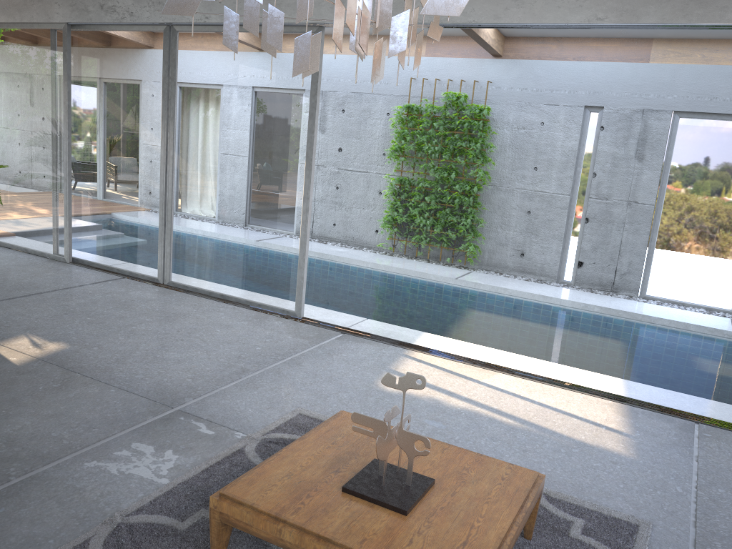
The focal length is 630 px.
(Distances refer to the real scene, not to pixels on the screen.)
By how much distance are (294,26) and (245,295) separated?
266 centimetres

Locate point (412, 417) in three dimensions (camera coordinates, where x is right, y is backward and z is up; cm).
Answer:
(31, -424, -95)

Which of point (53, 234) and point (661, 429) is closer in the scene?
point (661, 429)

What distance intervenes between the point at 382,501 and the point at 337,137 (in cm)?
853

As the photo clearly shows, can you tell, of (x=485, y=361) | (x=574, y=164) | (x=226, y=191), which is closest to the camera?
(x=485, y=361)

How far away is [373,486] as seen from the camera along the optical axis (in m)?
2.65

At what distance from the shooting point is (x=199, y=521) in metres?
2.90

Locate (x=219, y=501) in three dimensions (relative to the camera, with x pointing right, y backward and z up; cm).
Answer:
(-58, -252, -90)

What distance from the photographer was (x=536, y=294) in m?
8.29

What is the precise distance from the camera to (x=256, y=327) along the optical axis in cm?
586

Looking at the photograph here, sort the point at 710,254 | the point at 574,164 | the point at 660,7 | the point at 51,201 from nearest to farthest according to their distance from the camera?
the point at 660,7 < the point at 51,201 < the point at 710,254 < the point at 574,164

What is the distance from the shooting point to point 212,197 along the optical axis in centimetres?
655

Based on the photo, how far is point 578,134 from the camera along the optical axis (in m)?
8.68

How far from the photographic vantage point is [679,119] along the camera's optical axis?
8153 mm

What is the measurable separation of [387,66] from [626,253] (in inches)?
178

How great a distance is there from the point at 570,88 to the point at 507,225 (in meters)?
2.06

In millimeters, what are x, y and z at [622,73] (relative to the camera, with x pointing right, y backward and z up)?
(3374, -8323, 2633)

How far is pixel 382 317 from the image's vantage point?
6.81 meters

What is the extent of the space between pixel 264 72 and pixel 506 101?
429cm

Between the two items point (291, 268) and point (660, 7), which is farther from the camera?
point (291, 268)

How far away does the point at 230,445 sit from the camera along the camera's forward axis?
364 centimetres

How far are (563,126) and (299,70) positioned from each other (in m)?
7.88

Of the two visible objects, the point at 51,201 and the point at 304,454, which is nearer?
the point at 304,454
